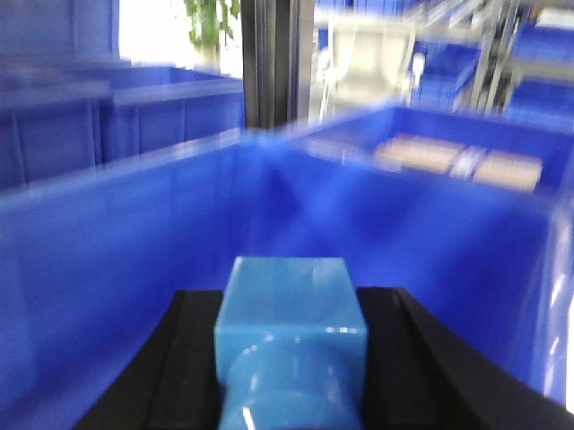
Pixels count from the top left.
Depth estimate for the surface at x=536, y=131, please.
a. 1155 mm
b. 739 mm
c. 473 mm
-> b.
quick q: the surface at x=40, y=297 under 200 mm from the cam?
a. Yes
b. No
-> b.
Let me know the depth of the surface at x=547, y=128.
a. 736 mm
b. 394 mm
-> a.
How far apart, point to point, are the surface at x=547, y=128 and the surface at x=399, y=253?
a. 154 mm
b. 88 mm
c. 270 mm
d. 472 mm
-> d.
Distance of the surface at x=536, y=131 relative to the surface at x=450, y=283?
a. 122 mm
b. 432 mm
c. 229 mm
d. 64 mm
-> b.
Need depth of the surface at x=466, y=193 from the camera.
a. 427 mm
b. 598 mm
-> a.
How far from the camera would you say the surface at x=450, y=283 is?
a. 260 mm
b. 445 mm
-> b.
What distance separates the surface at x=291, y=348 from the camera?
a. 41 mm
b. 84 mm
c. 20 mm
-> b.
